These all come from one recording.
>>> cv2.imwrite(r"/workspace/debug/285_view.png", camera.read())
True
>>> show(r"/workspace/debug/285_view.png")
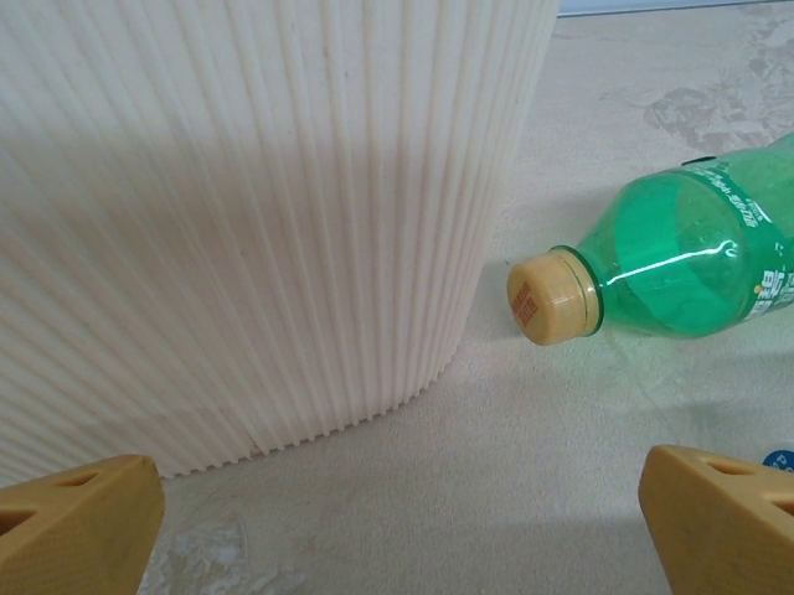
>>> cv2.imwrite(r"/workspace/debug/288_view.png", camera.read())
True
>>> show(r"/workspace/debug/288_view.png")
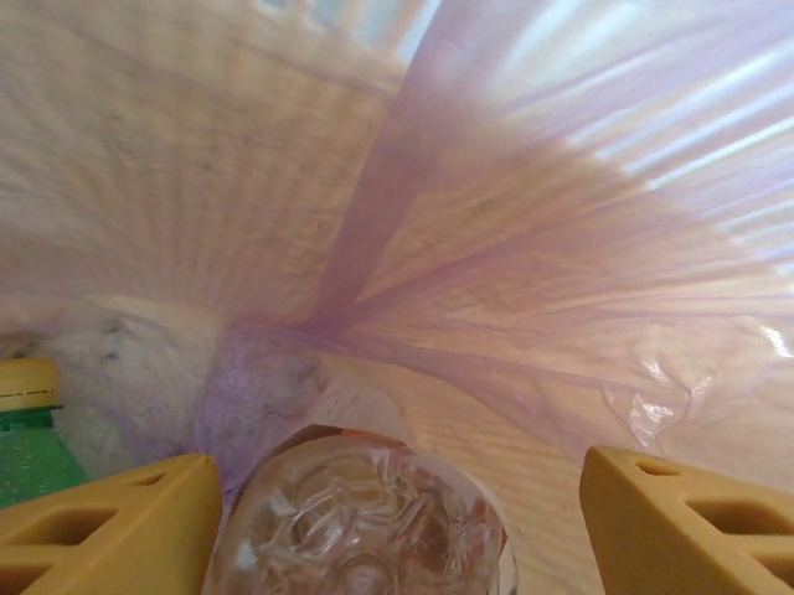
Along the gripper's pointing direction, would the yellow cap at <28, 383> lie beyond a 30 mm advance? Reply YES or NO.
YES.
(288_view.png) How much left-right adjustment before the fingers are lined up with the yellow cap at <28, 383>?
Left 126 mm.
